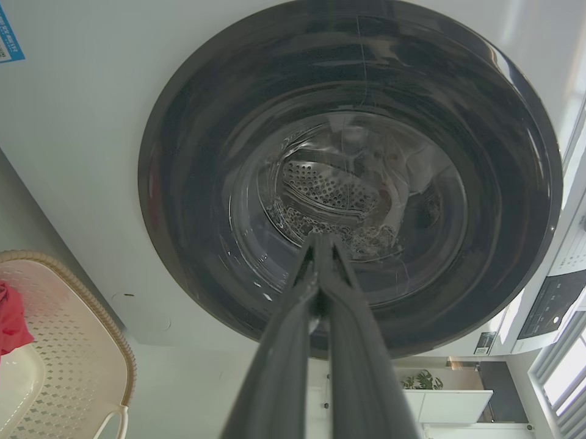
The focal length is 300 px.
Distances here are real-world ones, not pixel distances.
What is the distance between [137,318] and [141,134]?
0.32 meters

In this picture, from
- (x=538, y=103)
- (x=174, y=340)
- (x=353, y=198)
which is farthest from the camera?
(x=174, y=340)

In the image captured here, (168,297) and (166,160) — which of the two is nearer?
(166,160)

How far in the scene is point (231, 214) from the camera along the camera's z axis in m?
0.38

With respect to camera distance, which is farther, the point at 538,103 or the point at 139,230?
the point at 139,230

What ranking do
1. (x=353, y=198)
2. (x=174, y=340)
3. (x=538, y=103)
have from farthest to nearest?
(x=174, y=340) > (x=353, y=198) > (x=538, y=103)

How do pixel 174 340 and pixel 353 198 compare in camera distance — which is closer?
pixel 353 198

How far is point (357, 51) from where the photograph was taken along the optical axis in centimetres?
26.0

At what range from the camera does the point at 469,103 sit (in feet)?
0.86

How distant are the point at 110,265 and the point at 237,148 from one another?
0.904ft

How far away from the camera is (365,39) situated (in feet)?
0.84

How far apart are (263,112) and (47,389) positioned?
505 millimetres

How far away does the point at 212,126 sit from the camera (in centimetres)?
30.4

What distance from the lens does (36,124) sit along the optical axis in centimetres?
34.7

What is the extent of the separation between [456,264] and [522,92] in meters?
0.20

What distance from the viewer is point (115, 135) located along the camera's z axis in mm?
339

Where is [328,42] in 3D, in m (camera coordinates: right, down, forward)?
(0.031, -0.153, 0.260)

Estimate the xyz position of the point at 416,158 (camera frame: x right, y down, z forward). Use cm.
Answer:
(13.8, -6.8, 32.6)

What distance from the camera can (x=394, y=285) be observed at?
0.42m

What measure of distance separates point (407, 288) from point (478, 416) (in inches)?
108.97

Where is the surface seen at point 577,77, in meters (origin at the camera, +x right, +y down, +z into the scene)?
(0.269, -0.136, 0.255)

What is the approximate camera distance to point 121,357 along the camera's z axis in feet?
1.38

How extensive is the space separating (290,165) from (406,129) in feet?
0.45
